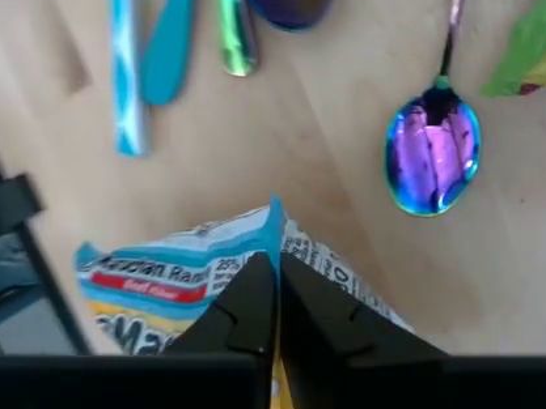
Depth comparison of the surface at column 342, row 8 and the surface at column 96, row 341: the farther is the surface at column 96, row 341.
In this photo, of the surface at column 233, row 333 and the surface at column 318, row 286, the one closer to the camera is the surface at column 233, row 333.
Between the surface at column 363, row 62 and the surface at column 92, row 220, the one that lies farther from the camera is the surface at column 92, row 220.
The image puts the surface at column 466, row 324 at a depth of 16.8 centimeters.
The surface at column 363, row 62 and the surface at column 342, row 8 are 2.0 centimeters apart.
